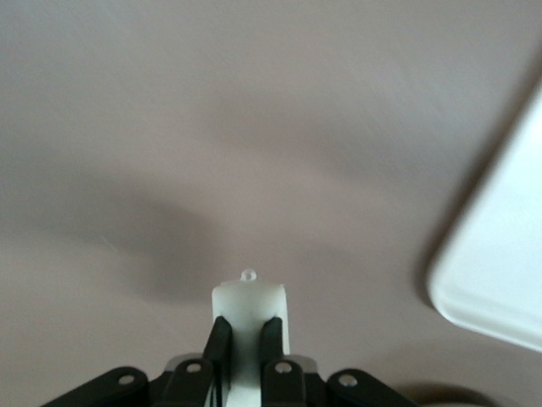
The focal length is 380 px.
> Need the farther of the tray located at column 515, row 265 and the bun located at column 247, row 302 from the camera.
The more distant is the tray.
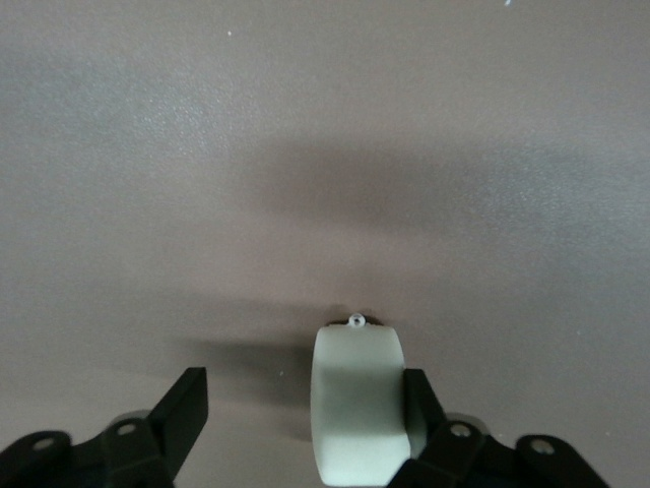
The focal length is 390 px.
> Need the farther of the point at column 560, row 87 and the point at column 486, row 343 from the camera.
The more distant is the point at column 486, row 343.
